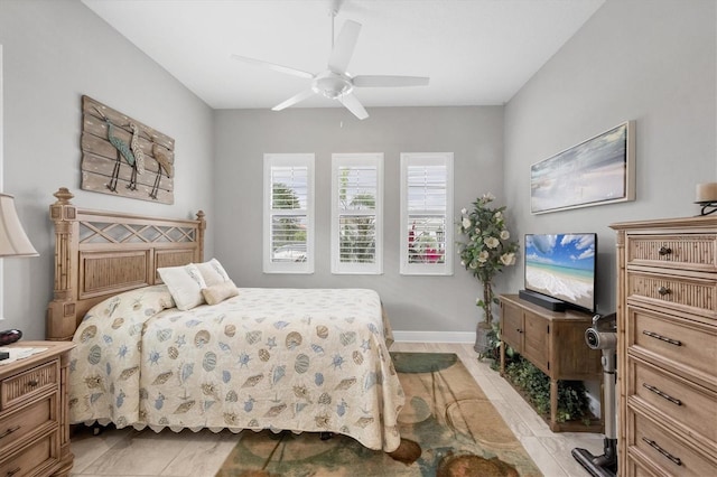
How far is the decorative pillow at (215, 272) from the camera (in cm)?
292.8
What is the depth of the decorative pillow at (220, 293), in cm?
269.4
